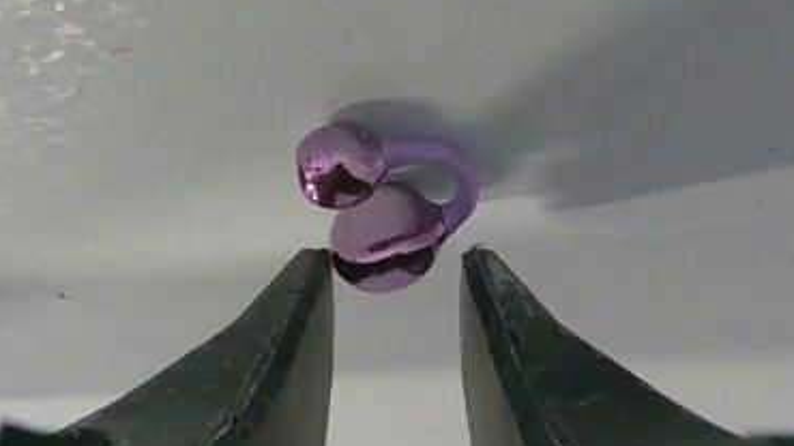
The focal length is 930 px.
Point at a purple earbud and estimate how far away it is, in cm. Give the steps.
Location: (393, 228)
Opposite edges: (334, 219), (471, 161)
Span in the image = sqrt((471 - 334)^2 + (219 - 161)^2) = 149 px
Actual span ≈ 2.3 cm
Distance from the camera = focal length * actual span / span in the image = 930 * 2.3 / 149 = 14.4 cm
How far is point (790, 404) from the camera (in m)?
0.213
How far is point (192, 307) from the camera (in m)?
0.224
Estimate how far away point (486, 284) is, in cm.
11.9
